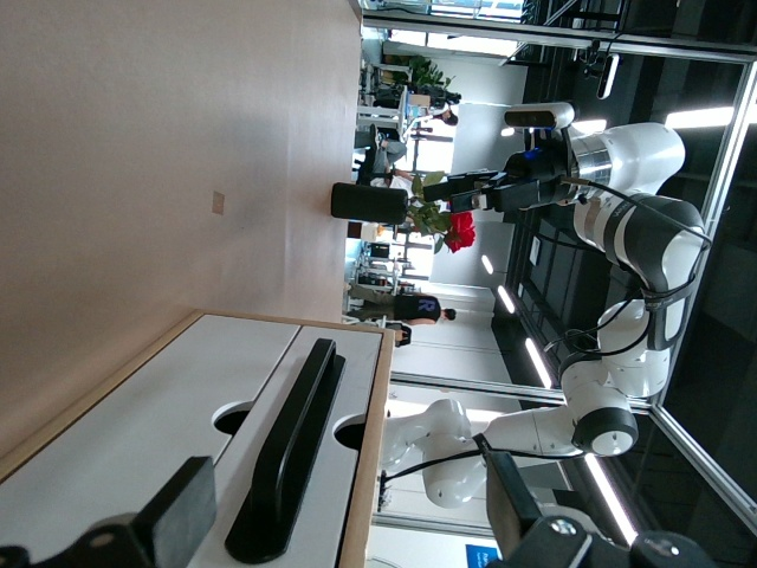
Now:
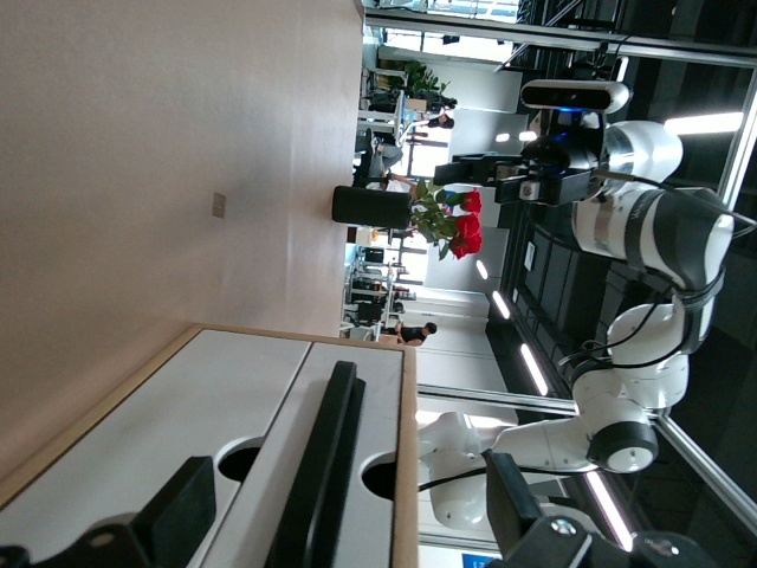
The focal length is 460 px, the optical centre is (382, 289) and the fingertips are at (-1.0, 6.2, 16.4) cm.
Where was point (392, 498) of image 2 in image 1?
[358, 449]
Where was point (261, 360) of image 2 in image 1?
[255, 340]
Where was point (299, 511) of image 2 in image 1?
[273, 449]
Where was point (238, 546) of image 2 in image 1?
[228, 480]
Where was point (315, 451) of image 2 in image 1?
[290, 408]
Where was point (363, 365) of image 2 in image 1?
[344, 344]
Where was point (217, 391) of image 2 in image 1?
[214, 365]
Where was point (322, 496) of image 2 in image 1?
[293, 440]
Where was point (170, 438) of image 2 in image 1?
[173, 402]
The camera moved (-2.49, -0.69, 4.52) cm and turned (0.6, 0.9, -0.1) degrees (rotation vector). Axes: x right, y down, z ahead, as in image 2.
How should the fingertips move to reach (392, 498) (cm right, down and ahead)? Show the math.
In image 1: (358, 449)
Lens distortion: small
With the camera's turn undone = (358, 449) rotated by (-0.6, -0.9, 0.1) degrees = (350, 455)
Shift in y = 455 - 498 = -43 px
Pixels from centre = 455 - 289 = 166 px
Depth = (focal length × move down - pixels from centre × move ahead) / shift = (460 × (-0.69) - 166 × 4.52) / (-43) = (-317.4 - 750.32) / (-43) = -1067.72 / (-43) = 24.8 cm
Right of the camera = (x - centre x) × depth / focal length = (392 - 382) × 24.8 / 460 = 0.5 cm
Down from the camera = (y - centre y) × depth / focal length = (498 - 289) × 24.8 / 460 = 11.3 cm
From the fingertips = (right, down, depth) - fingertips = (0.5, 11.3, 24.8) - (-1.0, 6.2, 16.4) = (1.5, 5.1, 8.4) cm
Between the fingers? no
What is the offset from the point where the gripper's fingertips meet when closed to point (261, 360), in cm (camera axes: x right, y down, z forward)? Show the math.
In image 1: (255, 340)
Lens distortion: small
With the camera's turn undone = (255, 340) rotated by (-0.6, -0.9, 0.1) degrees = (247, 345)
Shift in y = 345 - 360 = -15 px
Pixels from centre = 345 - 289 = 56 px
Depth = (focal length × move down - pixels from centre × move ahead) / shift = (460 × (-0.69) - 56 × 4.52) / (-15) = (-317.4 - 253.12) / (-15) = -570.52 / (-15) = 38.0 cm
Right of the camera = (x - centre x) × depth / focal length = (261 - 382) × 38.0 / 460 = -10.0 cm
Down from the camera = (y - centre y) × depth / focal length = (360 - 289) × 38.0 / 460 = 5.9 cm
From the fingertips = (right, down, depth) - fingertips = (-10.0, 5.9, 38.0) - (-1.0, 6.2, 16.4) = (-9.0, -0.3, 21.6) cm
Between the fingers? no
